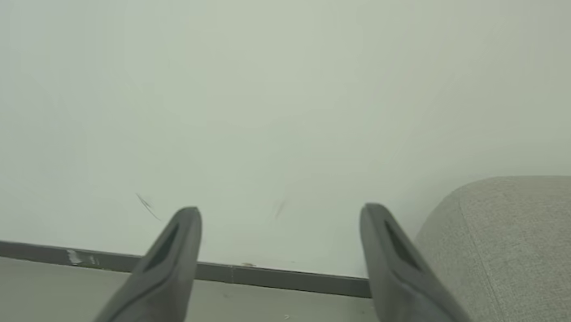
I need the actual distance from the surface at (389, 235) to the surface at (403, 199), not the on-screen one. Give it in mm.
572 mm

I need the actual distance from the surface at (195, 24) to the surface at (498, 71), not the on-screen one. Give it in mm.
402 mm

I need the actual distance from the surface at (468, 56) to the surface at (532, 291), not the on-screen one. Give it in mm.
324 mm

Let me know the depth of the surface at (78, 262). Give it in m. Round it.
0.82 m

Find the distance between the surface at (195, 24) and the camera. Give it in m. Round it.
0.57 m

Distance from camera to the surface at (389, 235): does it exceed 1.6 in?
yes

